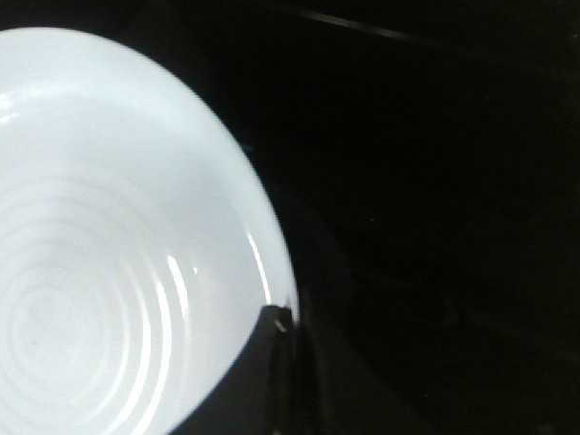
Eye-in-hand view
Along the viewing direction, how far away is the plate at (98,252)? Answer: About 0.141m
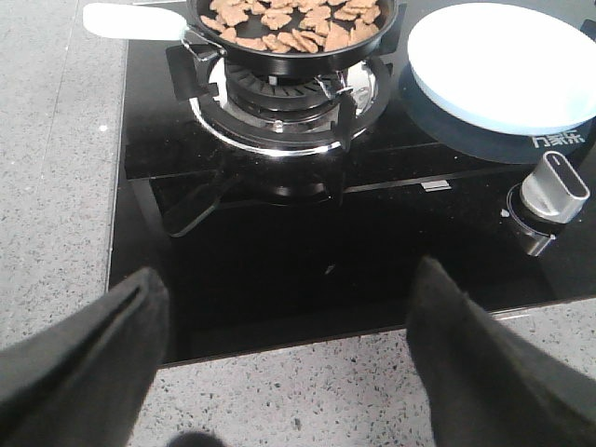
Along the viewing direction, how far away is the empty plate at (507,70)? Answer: About 0.443m
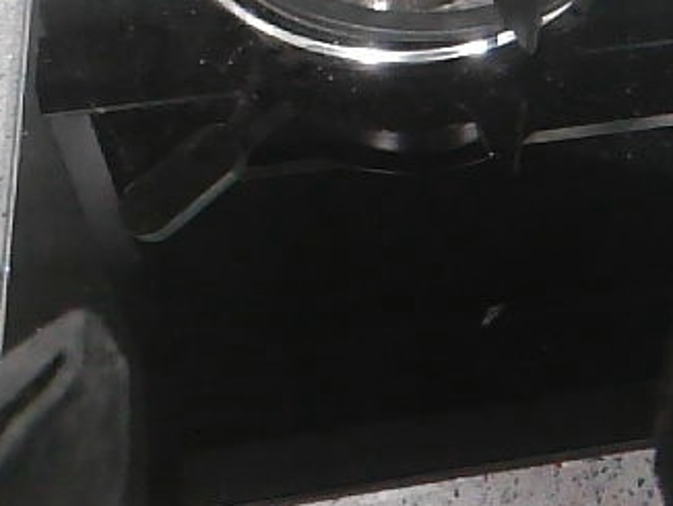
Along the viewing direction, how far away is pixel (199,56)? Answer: About 0.374m
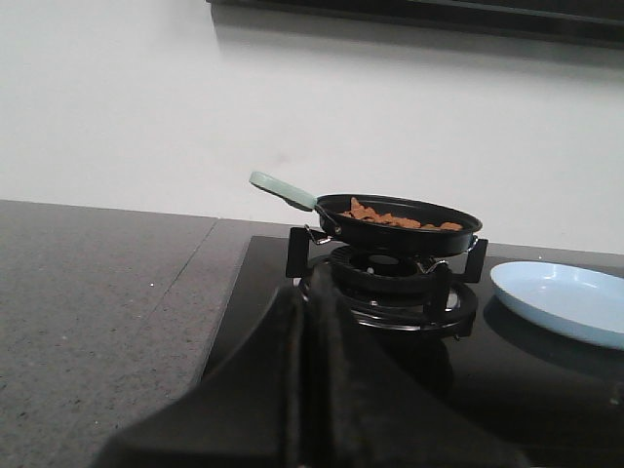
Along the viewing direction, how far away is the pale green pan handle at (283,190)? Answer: About 0.401m
